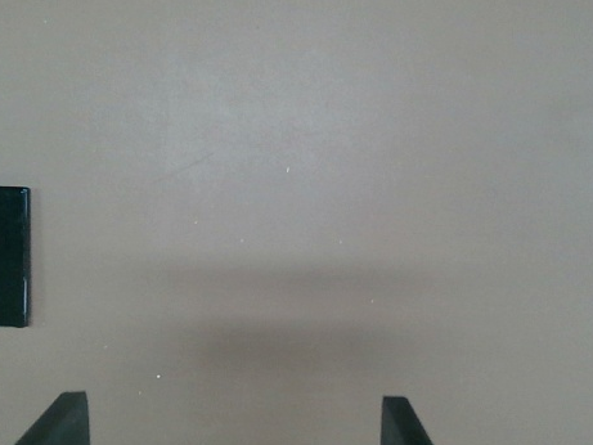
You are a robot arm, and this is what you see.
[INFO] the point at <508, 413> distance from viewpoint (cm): 59
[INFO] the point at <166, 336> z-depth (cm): 56
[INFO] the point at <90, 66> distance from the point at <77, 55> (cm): 2
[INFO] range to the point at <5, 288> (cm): 53
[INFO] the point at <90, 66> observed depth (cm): 53
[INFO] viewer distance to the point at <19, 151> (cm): 53
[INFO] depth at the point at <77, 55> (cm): 53
